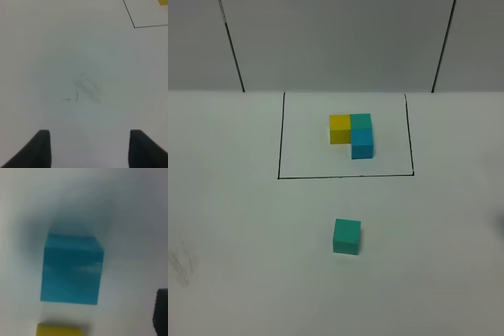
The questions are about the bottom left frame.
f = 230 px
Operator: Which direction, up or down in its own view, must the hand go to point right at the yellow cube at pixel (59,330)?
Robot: Down.
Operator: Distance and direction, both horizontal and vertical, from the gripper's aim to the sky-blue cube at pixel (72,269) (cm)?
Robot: Right: 0.8 cm; up: 0.1 cm.
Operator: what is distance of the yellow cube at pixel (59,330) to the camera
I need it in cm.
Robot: Approx. 20.5 cm.
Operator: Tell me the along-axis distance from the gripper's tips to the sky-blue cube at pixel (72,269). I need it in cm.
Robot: Approx. 3.7 cm.
